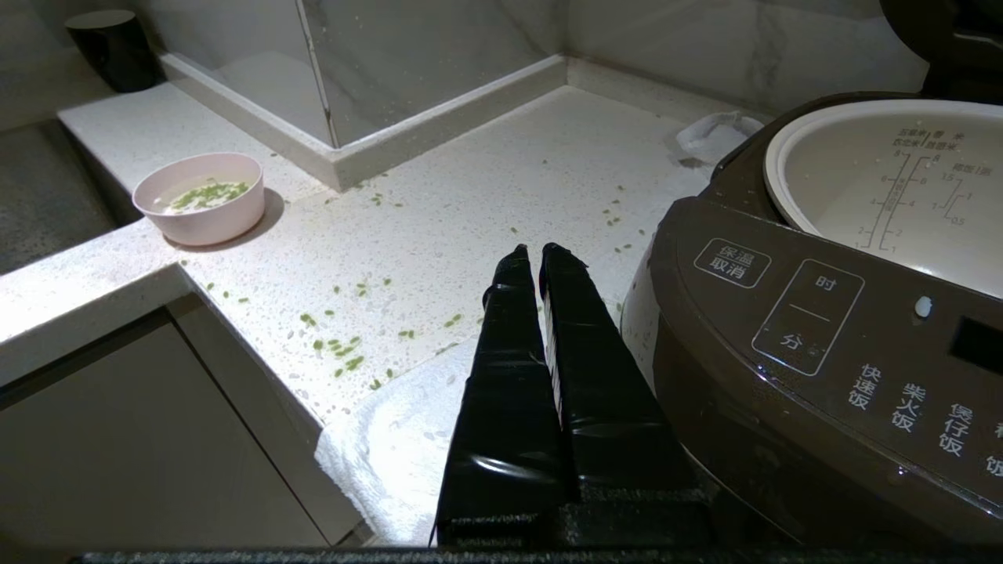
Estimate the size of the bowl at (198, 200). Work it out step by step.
Physical size ≈ 12.4 cm
Opposite edges: (143, 213), (263, 186)
Apparent size = √((263 − 143)² + (213 − 186)²) = 123 px
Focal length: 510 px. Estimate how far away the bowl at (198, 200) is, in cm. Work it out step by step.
Distance from the camera = focal length × physical size / apparent size = 510 × 12.4 / 123 = 51.4 cm
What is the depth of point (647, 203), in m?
0.549
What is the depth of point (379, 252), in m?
0.496
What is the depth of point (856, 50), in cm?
53.5
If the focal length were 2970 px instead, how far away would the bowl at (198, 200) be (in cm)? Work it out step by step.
Distance from the camera = focal length × physical size / apparent size = 2970 × 12.4 / 123 = 299.4 cm
